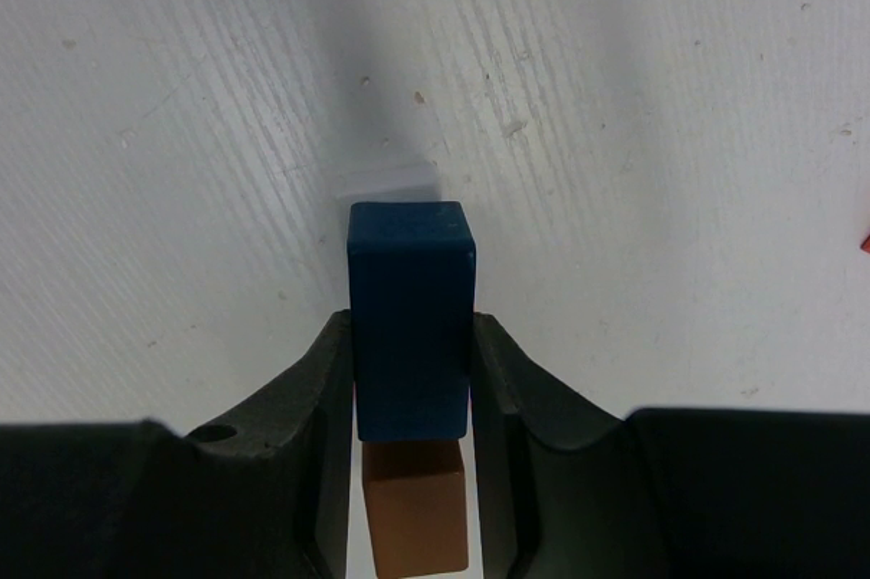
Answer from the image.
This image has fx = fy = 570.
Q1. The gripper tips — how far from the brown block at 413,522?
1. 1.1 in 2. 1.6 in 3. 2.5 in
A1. 3

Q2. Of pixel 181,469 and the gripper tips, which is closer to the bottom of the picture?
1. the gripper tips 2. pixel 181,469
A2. 2

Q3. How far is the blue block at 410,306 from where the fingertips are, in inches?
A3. 0.6 in.

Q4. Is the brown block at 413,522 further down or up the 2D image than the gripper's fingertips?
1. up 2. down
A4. 2

